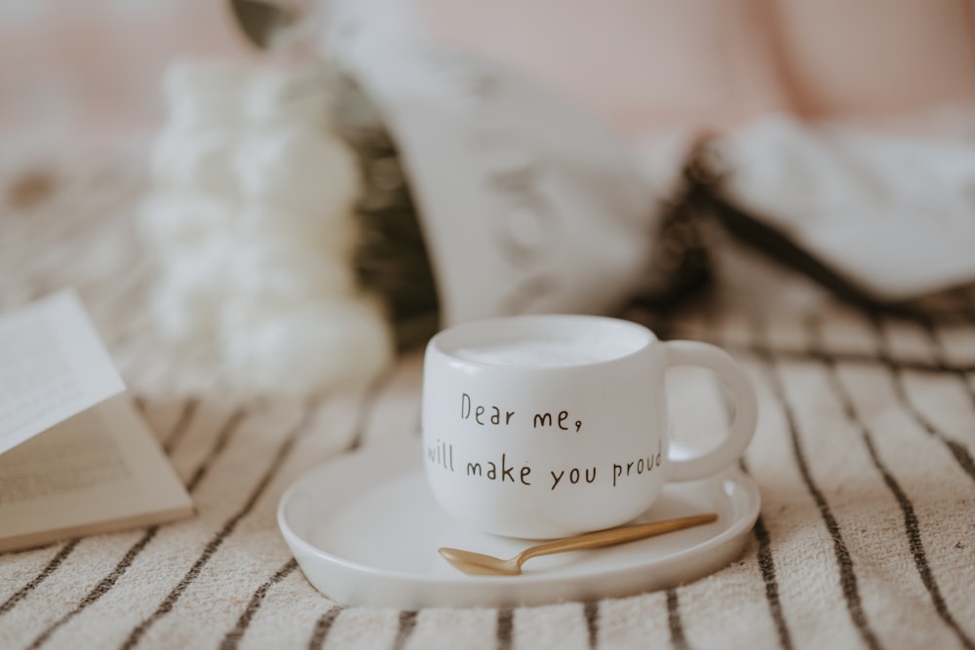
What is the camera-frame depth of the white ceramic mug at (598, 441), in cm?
39.9
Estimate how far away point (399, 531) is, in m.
0.418
